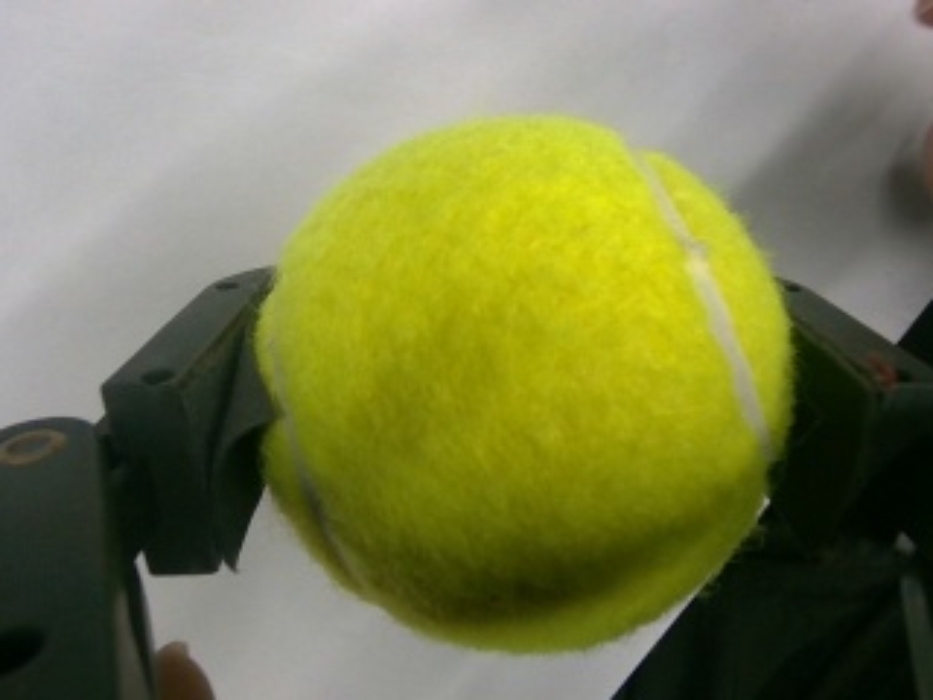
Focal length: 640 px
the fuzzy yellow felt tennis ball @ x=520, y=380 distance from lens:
5.2 cm
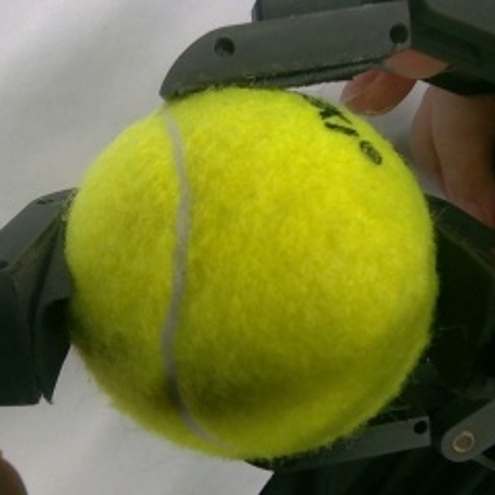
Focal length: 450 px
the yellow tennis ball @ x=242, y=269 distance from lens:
6.3 cm
